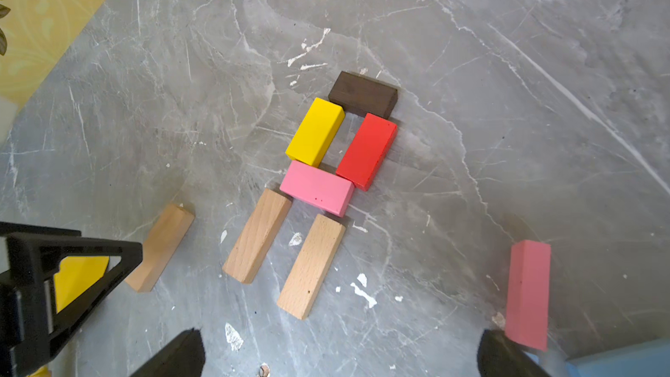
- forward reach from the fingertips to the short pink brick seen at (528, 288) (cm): 7.2
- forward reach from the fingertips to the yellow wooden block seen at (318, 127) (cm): 19.5
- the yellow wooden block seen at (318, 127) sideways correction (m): left by 0.016
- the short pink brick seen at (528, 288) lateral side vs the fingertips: right
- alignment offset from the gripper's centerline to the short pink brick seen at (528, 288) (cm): right by 12.0 / down by 4.8
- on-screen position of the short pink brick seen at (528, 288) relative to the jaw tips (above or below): above
